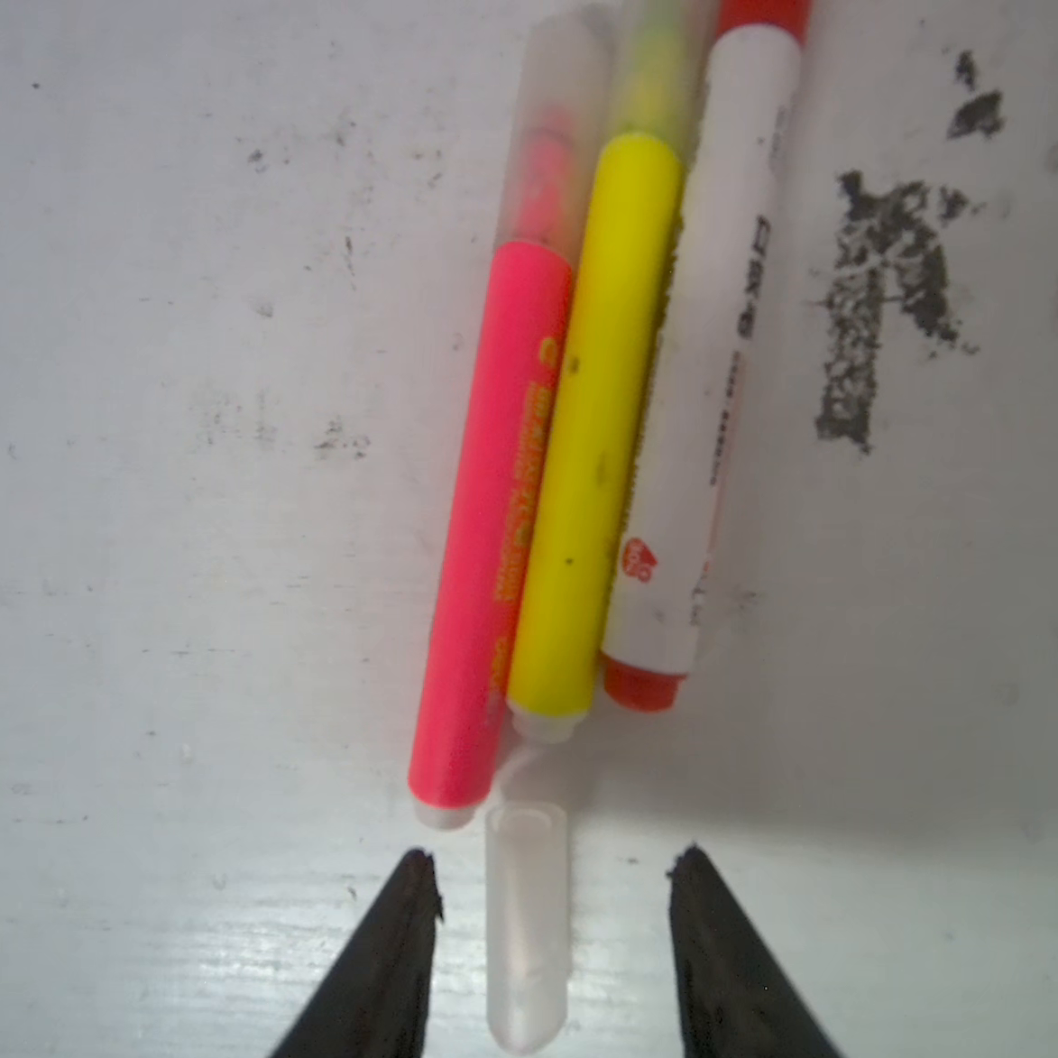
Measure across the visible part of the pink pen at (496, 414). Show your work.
Real span: about 1.4 cm
Edges: (468, 410), (548, 423)
Apparent span = sqrt((548 - 468)^2 + (423 - 410)^2) = 81 px
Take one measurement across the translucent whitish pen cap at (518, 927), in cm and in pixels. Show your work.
Real span: about 1.7 cm
Edges: (486, 927), (569, 927)
Apparent span = 569 - 486 = 83 px
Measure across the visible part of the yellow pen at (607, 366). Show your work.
Real span: about 1.5 cm
Edges: (562, 359), (647, 374)
Apparent span = sqrt((647 - 562)^2 + (374 - 359)^2) = 86 px
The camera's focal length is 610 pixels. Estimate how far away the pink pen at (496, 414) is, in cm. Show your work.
Depth = focal length * real span / apparent span = 610 * 1.4 / 81 = 10.5 cm
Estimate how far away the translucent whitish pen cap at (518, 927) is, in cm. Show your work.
Depth = focal length * real span / apparent span = 610 * 1.7 / 83 = 12.5 cm
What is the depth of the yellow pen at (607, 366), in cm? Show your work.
Depth = focal length * real span / apparent span = 610 * 1.5 / 86 = 10.6 cm
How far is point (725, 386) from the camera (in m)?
0.100
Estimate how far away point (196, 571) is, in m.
0.125
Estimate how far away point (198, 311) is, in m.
0.124
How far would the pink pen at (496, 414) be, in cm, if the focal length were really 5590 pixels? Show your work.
Depth = focal length * real span / apparent span = 5590 * 1.4 / 81 = 96.6 cm
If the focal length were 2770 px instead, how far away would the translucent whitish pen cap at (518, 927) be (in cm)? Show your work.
Depth = focal length * real span / apparent span = 2770 * 1.7 / 83 = 56.7 cm
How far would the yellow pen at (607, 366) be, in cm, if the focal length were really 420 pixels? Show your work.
Depth = focal length * real span / apparent span = 420 * 1.5 / 86 = 7.3 cm
